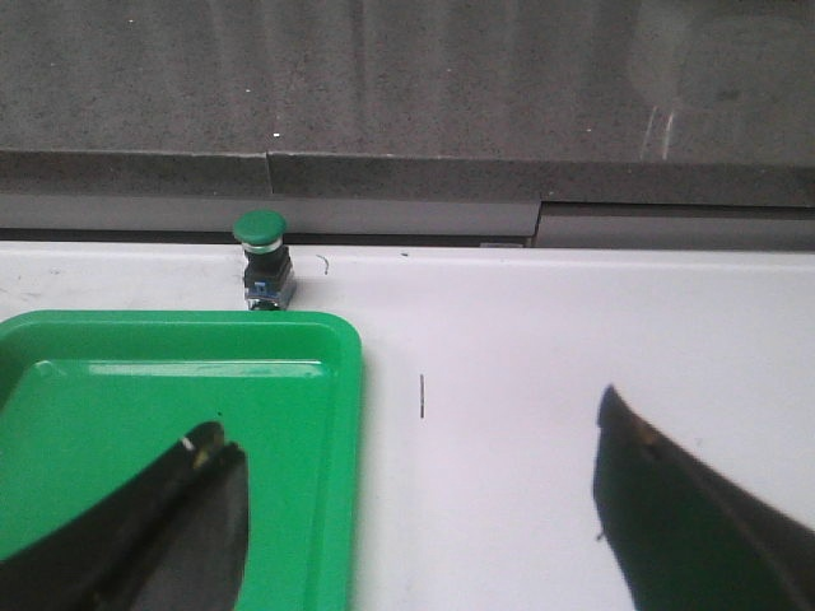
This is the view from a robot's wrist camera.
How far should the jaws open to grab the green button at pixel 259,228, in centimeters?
Approx. 3.8 cm
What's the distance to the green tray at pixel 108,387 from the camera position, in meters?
Approx. 0.439 m
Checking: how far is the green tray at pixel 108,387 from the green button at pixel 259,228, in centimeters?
Approx. 15.2 cm
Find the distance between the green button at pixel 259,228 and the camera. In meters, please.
Approx. 0.459 m
